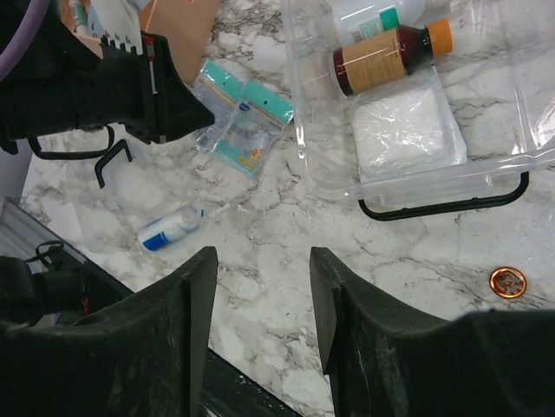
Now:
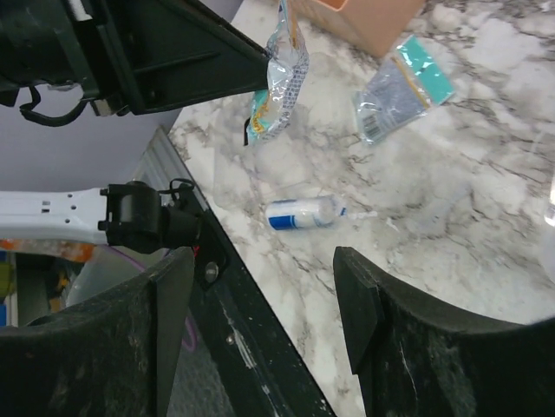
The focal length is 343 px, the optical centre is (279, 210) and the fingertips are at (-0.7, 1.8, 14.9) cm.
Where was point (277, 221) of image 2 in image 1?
[151, 242]
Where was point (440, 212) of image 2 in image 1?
[272, 185]
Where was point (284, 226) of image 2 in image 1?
[159, 244]
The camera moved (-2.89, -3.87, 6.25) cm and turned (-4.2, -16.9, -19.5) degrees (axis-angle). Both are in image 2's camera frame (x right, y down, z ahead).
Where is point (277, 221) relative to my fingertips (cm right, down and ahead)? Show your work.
Same point in image 1: (151, 242)
Lens distortion: small
With the camera's turn undone = (151, 242) rotated by (4.2, 16.9, 19.5) degrees = (257, 191)
Parallax in y = 191 - 221 = -30 px
Pixels from centre = 191 - 210 = -19 px
Depth = (focal length * move down - pixels from centre * move ahead) / parallax = (343 * (-3.87) - (-19) * 6.25) / (-30) = (-1327.41 - (-118.75)) / (-30) = -1208.66 / (-30) = 40.3 cm
Right of the camera = (x - centre x) * depth / focal length = (277 - 279) * 40.3 / 343 = -0.2 cm
Down from the camera = (y - centre y) * depth / focal length = (221 - 210) * 40.3 / 343 = 1.3 cm
From the fingertips = (right, down, depth) - fingertips = (-0.2, 1.3, 40.3) - (-0.7, 1.8, 14.9) = (0.5, -0.5, 25.4) cm
Between the fingers? no
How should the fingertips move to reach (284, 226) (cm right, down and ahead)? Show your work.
Same point in image 1: (159, 244)
Lens distortion: small
With the camera's turn undone = (159, 244) rotated by (4.2, 16.9, 19.5) degrees = (263, 195)
Parallax in y = 195 - 226 = -31 px
Pixels from centre = 195 - 210 = -15 px
Depth = (focal length * move down - pixels from centre * move ahead) / parallax = (343 * (-3.87) - (-15) * 6.25) / (-31) = (-1327.41 - (-93.75)) / (-31) = -1233.66 / (-31) = 39.8 cm
Right of the camera = (x - centre x) * depth / focal length = (284 - 279) * 39.8 / 343 = 0.6 cm
Down from the camera = (y - centre y) * depth / focal length = (226 - 210) * 39.8 / 343 = 1.9 cm
From the fingertips = (right, down, depth) - fingertips = (0.6, 1.9, 39.8) - (-0.7, 1.8, 14.9) = (1.3, 0.1, 24.9) cm
Between the fingers? no
